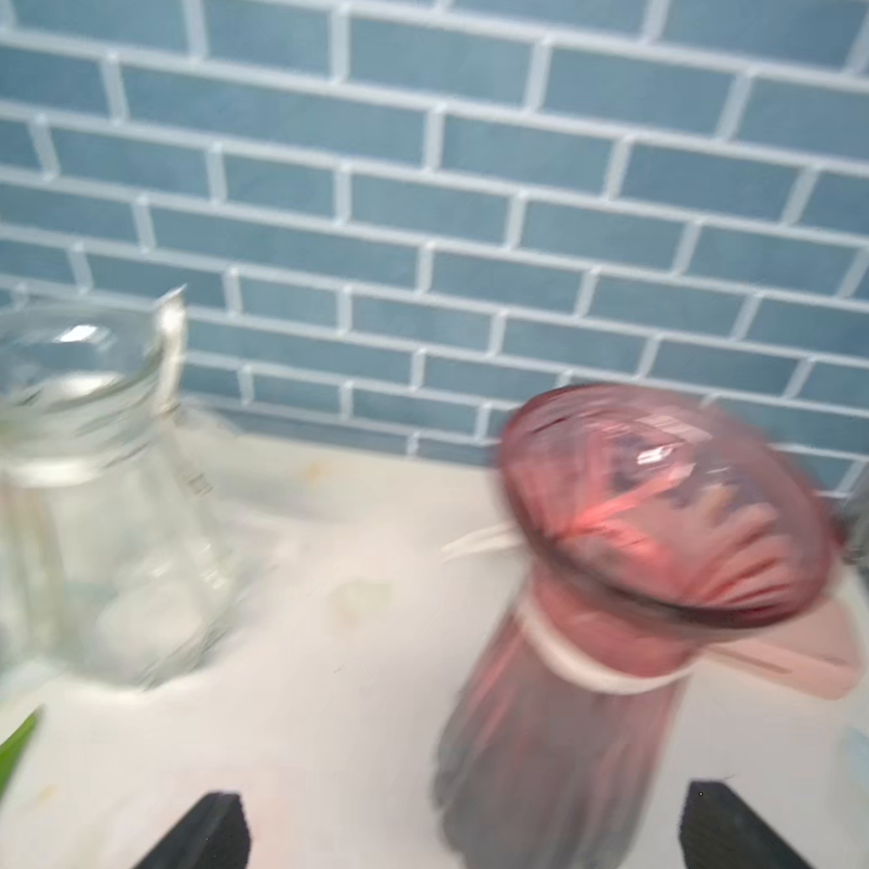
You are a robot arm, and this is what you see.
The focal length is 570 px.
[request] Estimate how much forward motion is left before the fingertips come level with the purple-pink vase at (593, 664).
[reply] 76 mm.
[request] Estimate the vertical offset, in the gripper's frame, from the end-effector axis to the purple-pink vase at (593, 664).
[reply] Down: 40 mm.
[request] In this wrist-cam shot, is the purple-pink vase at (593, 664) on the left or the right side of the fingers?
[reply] Right.
